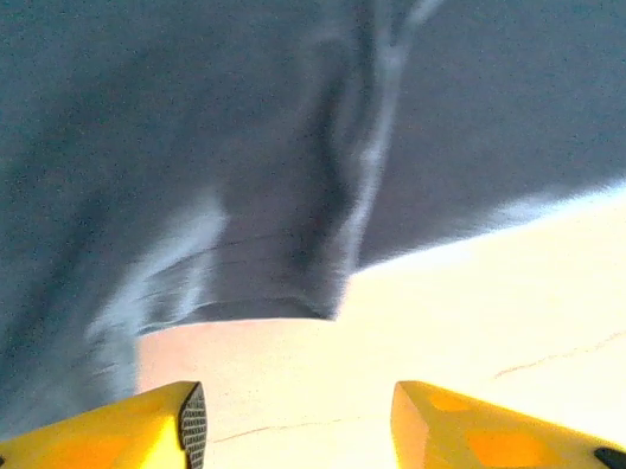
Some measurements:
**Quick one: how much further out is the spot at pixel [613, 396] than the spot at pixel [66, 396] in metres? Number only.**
0.068

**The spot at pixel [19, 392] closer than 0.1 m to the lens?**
No

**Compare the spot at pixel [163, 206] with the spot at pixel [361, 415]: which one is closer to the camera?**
spot at pixel [163, 206]

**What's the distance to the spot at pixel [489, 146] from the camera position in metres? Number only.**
0.152

